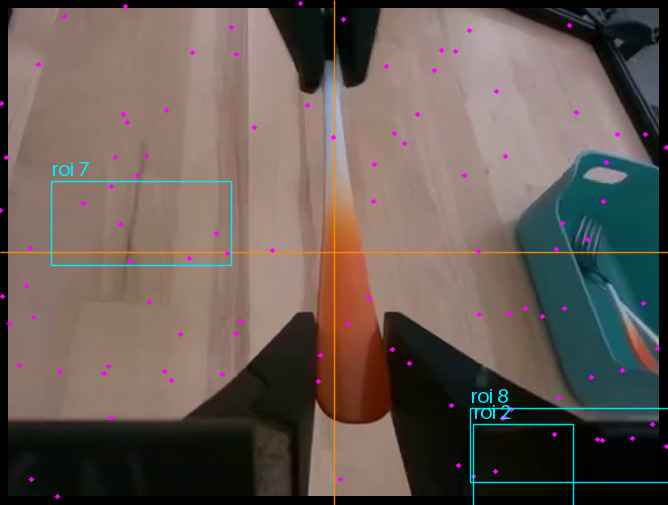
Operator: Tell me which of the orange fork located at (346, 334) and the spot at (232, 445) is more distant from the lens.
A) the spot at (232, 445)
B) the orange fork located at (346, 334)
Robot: B
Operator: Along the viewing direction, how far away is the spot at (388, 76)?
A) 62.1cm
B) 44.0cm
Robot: B
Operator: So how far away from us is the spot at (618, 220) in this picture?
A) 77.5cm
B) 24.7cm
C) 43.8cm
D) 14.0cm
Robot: C
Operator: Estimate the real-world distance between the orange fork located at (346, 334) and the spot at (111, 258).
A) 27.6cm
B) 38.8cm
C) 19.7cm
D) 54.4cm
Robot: C
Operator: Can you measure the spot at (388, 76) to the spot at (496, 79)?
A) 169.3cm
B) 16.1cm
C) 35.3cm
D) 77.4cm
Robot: B
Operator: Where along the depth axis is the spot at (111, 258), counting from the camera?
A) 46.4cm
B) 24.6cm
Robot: B
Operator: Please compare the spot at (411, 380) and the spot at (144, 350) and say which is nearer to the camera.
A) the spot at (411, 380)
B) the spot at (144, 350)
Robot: A
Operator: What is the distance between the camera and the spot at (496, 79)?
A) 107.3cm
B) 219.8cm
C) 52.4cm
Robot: C
